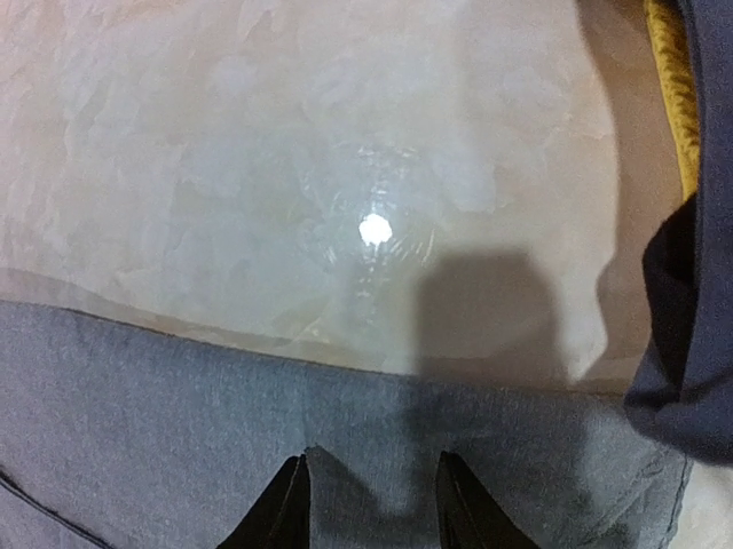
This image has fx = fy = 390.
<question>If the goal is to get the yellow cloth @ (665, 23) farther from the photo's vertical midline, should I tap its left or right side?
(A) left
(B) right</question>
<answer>A</answer>
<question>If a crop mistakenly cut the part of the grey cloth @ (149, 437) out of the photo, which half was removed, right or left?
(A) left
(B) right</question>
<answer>A</answer>
